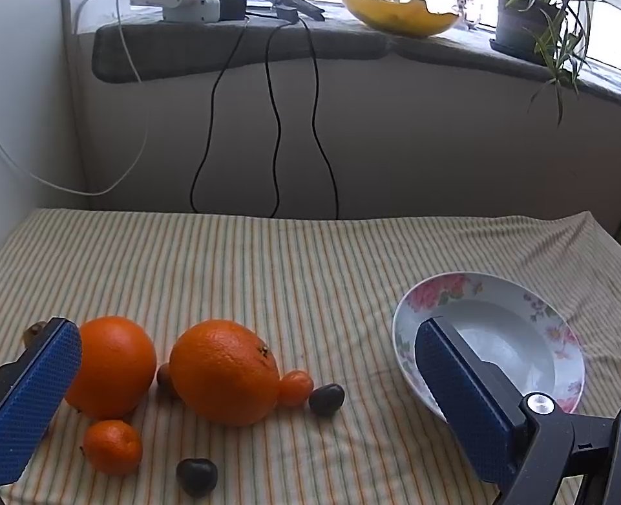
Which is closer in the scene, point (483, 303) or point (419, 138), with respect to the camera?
point (483, 303)

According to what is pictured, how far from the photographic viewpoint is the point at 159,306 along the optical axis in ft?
1.089

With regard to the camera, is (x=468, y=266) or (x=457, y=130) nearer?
(x=468, y=266)

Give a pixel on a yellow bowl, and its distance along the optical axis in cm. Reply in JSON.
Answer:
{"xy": [399, 18], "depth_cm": 49.0}

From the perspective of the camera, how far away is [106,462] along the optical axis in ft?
0.628

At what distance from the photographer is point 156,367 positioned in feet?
0.834

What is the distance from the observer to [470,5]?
3.438 ft

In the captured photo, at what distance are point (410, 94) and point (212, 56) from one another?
0.293m

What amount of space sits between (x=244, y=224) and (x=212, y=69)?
229mm

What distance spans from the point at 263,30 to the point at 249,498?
0.519 meters

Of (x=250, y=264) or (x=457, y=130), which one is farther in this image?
(x=457, y=130)

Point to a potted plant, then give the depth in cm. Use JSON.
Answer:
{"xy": [536, 15], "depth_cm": 47.0}

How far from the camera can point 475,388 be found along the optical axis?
0.080 m

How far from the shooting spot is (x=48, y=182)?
422 mm

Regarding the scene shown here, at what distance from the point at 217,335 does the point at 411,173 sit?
487mm

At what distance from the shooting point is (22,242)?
1.178 ft

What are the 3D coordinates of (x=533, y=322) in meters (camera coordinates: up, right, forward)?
(-0.071, 0.211, 0.331)

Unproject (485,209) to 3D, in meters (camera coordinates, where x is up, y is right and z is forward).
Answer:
(0.072, 0.331, 0.694)

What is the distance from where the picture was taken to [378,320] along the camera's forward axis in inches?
13.83
